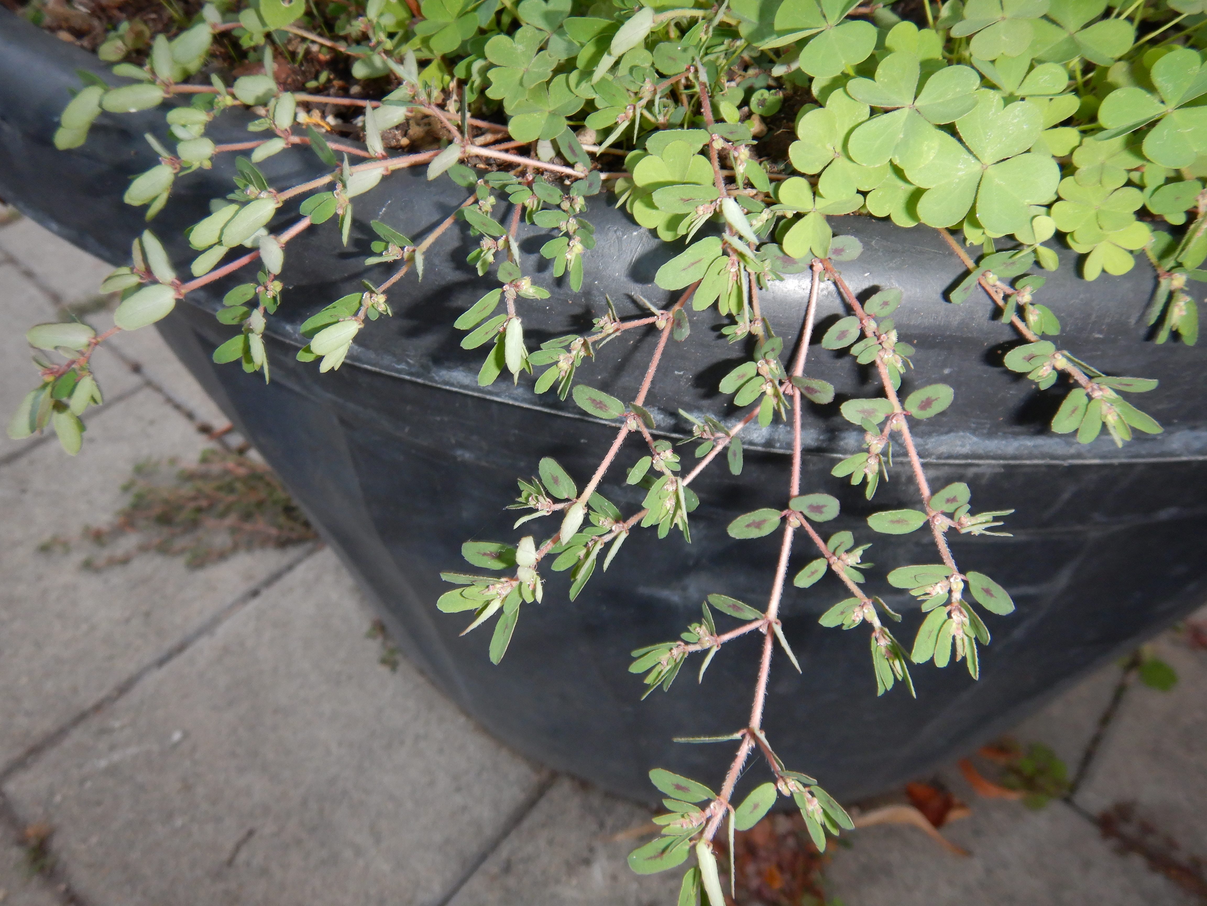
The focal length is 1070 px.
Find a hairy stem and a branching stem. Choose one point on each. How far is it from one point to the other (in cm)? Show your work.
Hairy stem: at (776, 583), depth: about 20.5 cm
Branching stem: at (898, 422), depth: about 20.2 cm
Difference in the image plane: about 3.8 cm
Depth difference = 20.5 - 20.2 = 0.3 cm
Total distance = sqrt(difference in the image plane^2 + depth difference^2) = sqrt(3.8^2 + 0.3^2) = 3.8 cm
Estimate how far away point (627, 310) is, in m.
0.210
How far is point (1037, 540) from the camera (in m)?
0.244
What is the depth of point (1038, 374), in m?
0.205
